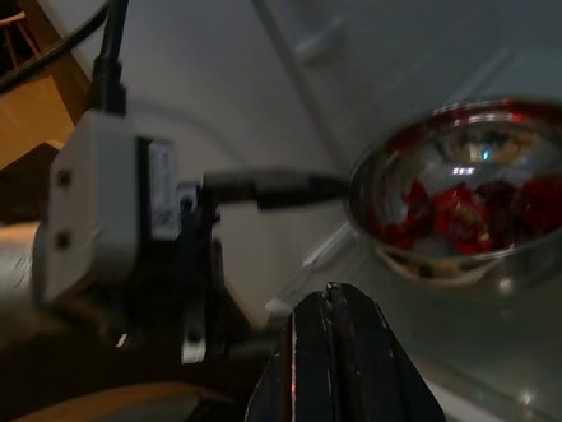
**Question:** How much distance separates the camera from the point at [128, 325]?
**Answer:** I'd say 8.1 inches.

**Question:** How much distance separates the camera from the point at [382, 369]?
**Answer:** I'd say 3.0 inches.

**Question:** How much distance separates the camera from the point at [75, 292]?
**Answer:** I'd say 6.7 inches.

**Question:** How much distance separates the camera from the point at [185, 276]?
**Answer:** I'd say 8.3 inches.

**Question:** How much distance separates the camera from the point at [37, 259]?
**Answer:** I'd say 8.5 inches.

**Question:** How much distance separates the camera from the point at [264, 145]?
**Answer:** I'd say 16.1 inches.

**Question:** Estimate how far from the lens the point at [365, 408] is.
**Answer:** I'd estimate 2.8 inches.

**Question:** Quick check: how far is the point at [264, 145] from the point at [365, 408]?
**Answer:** Roughly 13.7 inches.

